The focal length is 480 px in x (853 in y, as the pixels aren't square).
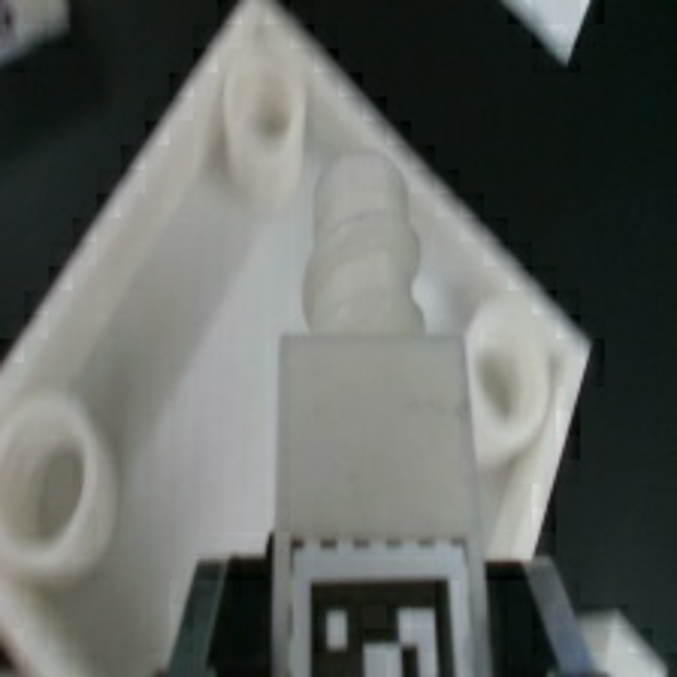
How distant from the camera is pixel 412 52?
0.25 meters

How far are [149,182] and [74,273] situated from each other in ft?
0.11

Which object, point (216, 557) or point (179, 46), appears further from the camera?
point (179, 46)

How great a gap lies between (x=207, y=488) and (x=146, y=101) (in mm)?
108

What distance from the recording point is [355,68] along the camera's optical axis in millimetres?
245

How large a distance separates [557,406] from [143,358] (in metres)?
0.16

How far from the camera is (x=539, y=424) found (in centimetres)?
18.2

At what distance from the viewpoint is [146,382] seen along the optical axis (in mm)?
188

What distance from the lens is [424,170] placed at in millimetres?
236

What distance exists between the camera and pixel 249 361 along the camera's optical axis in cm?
19.6

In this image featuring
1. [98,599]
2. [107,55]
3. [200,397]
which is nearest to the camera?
[98,599]

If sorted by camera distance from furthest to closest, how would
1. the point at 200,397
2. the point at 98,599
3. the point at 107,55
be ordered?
the point at 107,55 → the point at 200,397 → the point at 98,599

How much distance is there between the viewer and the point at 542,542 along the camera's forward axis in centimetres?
20.1

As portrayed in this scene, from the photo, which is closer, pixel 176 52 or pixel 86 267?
pixel 86 267

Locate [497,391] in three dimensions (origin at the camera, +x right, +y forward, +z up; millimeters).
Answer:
(63, 195, -13)

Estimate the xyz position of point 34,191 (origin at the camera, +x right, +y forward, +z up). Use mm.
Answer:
(-129, 201, 33)

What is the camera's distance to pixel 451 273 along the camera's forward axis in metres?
0.21

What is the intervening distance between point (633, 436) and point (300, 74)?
0.583 feet

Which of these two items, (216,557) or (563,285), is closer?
(216,557)

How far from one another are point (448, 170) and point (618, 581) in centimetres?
12.7

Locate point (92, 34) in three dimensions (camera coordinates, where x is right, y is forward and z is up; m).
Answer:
(-0.117, 0.224, 0.078)

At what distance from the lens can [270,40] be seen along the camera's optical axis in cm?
21.6

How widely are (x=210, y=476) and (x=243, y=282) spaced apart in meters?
0.05
